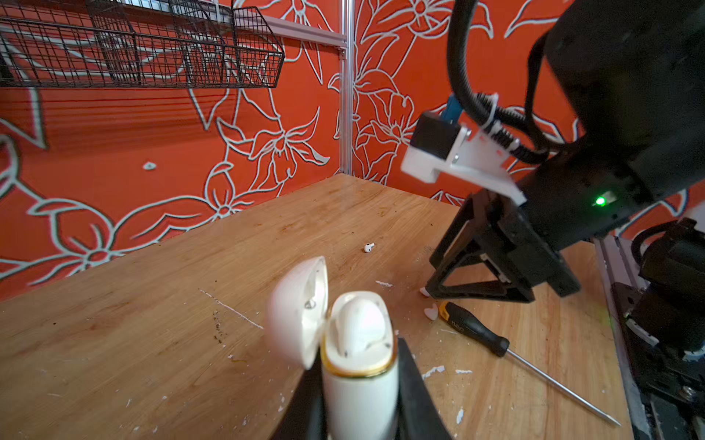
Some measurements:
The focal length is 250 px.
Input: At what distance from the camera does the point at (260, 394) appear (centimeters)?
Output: About 25.9 centimetres.
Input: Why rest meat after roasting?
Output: Resting lets the juices settle back through the meat, so less runs out when it is carved.
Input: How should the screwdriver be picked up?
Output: Grasp it firmly by its thick handle and keep the metal tip pointed away from anything it could scratch or poke.
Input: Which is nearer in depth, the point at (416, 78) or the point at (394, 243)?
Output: The point at (394, 243).
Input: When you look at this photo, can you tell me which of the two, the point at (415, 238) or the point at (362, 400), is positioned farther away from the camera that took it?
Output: The point at (415, 238).
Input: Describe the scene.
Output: A wooden table stands against red-orange walls covered in white floral line drawings, with a black wire basket mounted above it. A screwdriver and some small white scraps lie on the table. A black robot arm with a gripper reaches in from the right, and the camera's own white-tipped gripper shows at the bottom.
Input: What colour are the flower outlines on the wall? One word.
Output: White.
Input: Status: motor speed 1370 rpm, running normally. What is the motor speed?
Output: The motor speed is 1370 rpm.
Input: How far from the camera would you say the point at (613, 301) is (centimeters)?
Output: About 38.4 centimetres.
